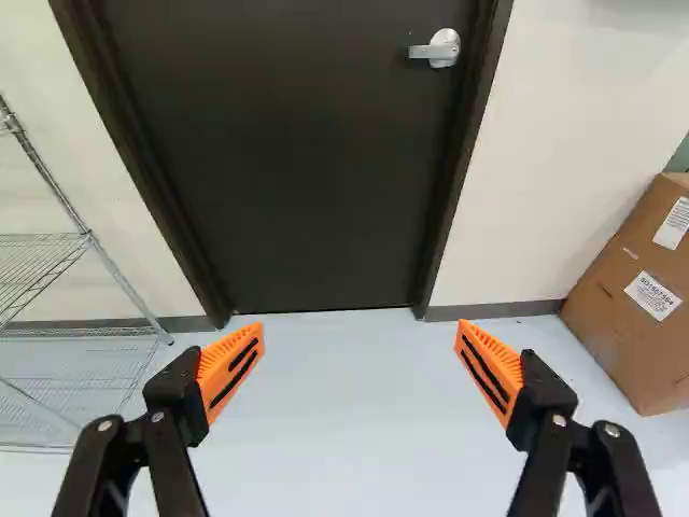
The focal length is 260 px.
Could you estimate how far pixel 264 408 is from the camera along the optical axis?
0.943 meters

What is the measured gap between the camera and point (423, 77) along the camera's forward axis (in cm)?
71.0

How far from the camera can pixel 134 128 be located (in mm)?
707

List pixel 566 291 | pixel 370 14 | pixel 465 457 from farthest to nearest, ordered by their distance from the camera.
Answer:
pixel 566 291
pixel 465 457
pixel 370 14

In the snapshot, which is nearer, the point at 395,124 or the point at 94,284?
the point at 395,124

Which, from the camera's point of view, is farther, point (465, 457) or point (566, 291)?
point (566, 291)

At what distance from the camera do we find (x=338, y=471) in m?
0.798

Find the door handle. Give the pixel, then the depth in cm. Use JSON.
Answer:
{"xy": [437, 49], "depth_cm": 64.7}

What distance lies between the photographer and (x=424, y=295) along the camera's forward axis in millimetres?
1137

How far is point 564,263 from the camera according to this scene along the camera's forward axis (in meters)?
1.061

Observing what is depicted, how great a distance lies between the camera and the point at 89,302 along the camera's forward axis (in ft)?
3.643

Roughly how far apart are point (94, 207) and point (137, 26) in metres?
0.589

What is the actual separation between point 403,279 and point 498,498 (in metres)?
0.808

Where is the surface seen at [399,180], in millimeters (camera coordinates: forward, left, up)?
(905, -164, 318)

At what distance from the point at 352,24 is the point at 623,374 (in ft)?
4.770

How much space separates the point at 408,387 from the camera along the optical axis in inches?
39.28

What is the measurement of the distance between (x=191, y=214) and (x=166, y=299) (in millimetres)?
443

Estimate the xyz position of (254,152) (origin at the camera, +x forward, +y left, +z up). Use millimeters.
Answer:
(837, 322, 385)
